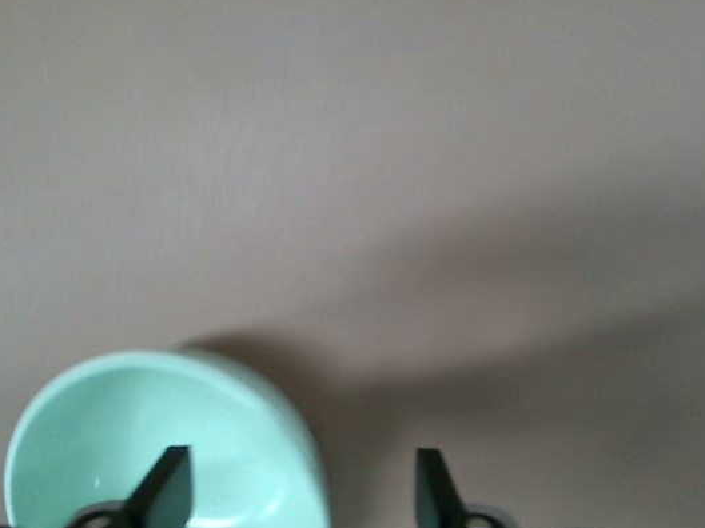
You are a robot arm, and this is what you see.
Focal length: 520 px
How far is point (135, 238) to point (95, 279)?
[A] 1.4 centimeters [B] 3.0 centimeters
[B]
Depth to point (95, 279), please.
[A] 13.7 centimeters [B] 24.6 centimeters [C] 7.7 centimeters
[B]
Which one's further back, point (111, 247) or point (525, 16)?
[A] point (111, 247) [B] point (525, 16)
[A]
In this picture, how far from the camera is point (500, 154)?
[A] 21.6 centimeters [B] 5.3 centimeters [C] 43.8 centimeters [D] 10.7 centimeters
[A]
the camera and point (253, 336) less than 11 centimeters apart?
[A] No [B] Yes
[A]
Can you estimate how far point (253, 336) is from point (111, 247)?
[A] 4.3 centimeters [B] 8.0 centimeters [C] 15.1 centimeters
[B]
